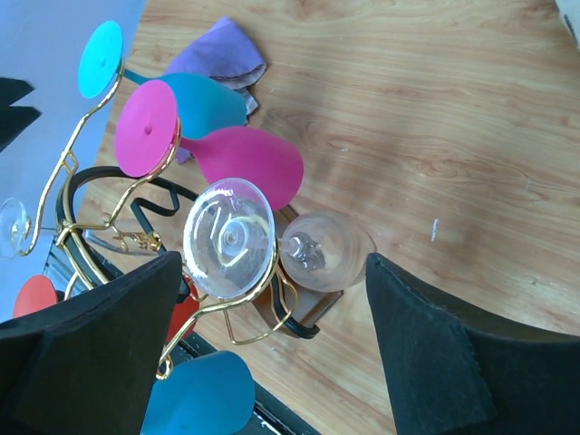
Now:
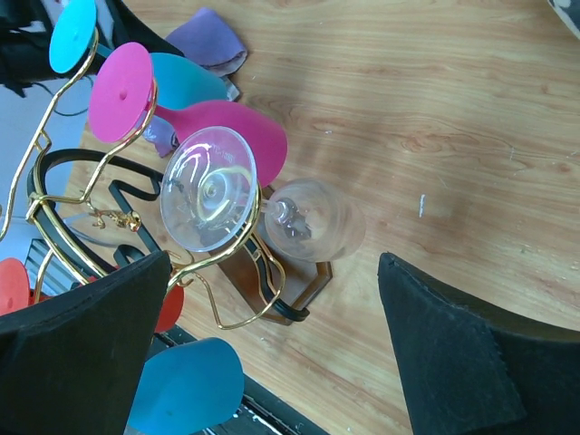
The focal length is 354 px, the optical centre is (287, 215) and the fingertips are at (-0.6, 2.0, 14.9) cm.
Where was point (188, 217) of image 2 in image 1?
[209, 261]
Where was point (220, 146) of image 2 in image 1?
[240, 197]
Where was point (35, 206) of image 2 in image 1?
[65, 233]
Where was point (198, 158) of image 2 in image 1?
[219, 205]
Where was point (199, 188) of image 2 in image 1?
[220, 236]
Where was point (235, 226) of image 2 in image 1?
[254, 276]
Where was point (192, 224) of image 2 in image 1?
[213, 267]
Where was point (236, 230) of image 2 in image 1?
[256, 281]
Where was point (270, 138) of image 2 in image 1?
[287, 163]
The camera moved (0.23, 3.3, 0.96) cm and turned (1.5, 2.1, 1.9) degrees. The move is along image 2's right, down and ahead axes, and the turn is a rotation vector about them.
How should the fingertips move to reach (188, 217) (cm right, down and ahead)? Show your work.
In image 1: (209, 261)
Lens distortion: small
Without the rotation = (209, 261) rotated by (-1.5, -2.1, -1.9) degrees = (197, 274)
Shift in y = 274 - 217 = 57 px
Pixels from centre = 274 - 215 = 59 px
Depth = (focal length * move down - pixels from centre * move ahead) / shift = (354 * 3.3 - 59 * 0.96) / 57 = (1168.2 - 56.64) / 57 = 1111.56 / 57 = 19.5 cm
Right of the camera = (x - centre x) * depth / focal length = (188 - 287) * 19.5 / 354 = -5.5 cm
Down from the camera = (y - centre y) * depth / focal length = (217 - 215) * 19.5 / 354 = 0.1 cm
Offset = (right, down, depth) - fingertips = (-5.5, 0.1, 19.5) - (-0.6, 2.0, 14.9) = (-4.9, -1.9, 4.6) cm
Would closing now pinch that exact spot? no
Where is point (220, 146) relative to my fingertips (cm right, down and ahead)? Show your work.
In image 1: (240, 197)
Lens distortion: small
Without the rotation = (240, 197) rotated by (-1.5, -2.1, -1.9) degrees = (226, 208)
Shift in y = 208 - 146 = 62 px
Pixels from centre = 208 - 215 = -7 px
Depth = (focal length * move down - pixels from centre * move ahead) / shift = (354 * 3.3 - (-7) * 0.96) / 62 = (1168.2 - (-6.72)) / 62 = 1174.92 / 62 = 19.0 cm
Right of the camera = (x - centre x) * depth / focal length = (220 - 287) * 19.0 / 354 = -3.6 cm
Down from the camera = (y - centre y) * depth / focal length = (146 - 215) * 19.0 / 354 = -3.7 cm
Offset = (right, down, depth) - fingertips = (-3.6, -3.7, 19.0) - (-0.6, 2.0, 14.9) = (-3.0, -5.7, 4.1) cm
Would closing now pinch that exact spot? no
